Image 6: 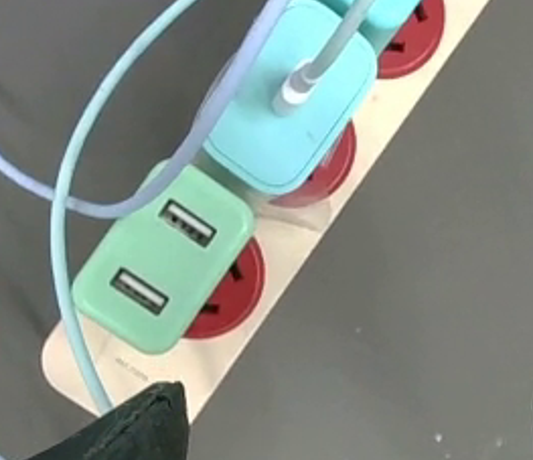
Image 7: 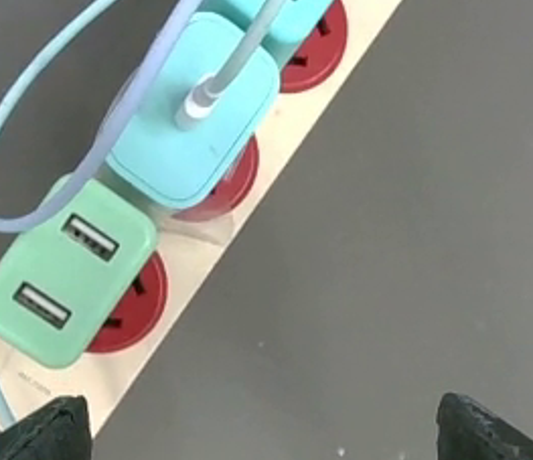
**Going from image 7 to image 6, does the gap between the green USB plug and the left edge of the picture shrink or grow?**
Grow.

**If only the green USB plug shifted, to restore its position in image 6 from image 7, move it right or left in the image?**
Right.

